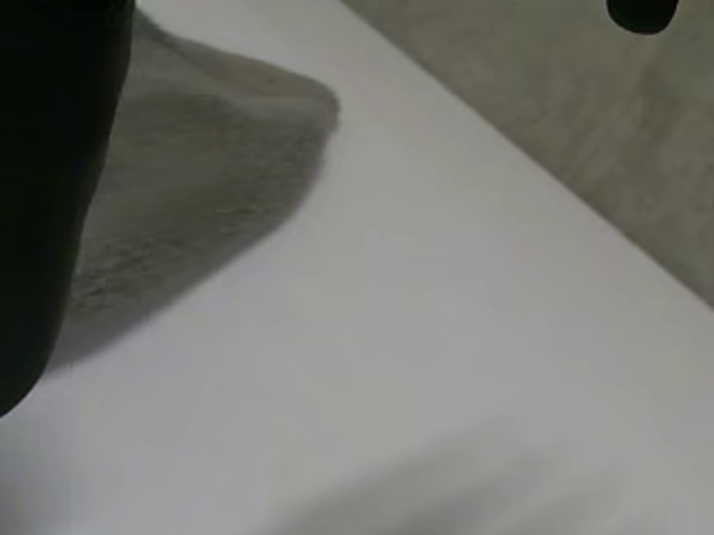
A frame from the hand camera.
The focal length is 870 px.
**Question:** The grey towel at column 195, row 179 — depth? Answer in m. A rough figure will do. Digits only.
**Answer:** 0.43

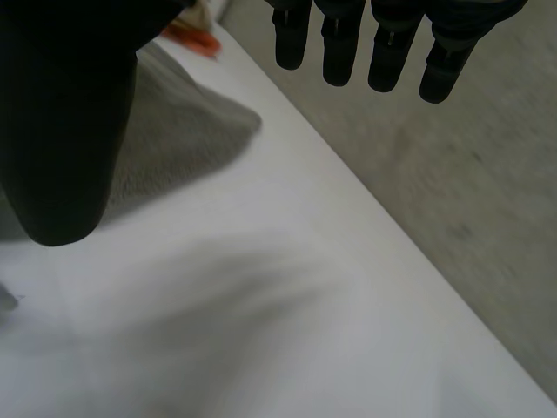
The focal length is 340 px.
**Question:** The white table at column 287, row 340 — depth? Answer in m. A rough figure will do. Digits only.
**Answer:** 0.26

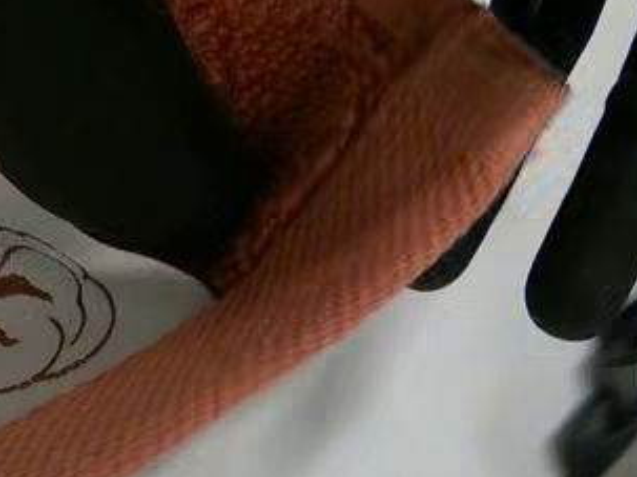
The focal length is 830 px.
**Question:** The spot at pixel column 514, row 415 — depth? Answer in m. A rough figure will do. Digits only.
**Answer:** 0.25

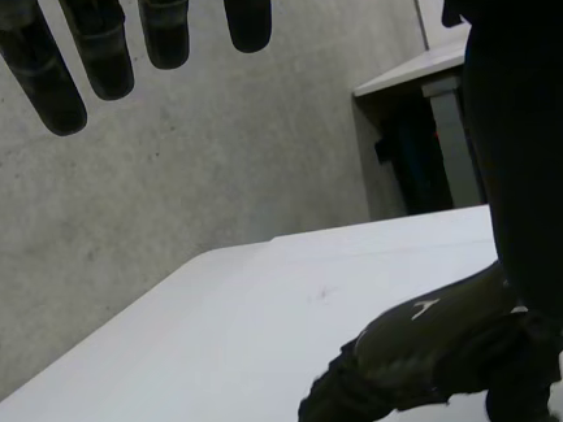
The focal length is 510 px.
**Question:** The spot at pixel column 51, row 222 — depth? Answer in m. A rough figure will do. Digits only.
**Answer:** 0.76

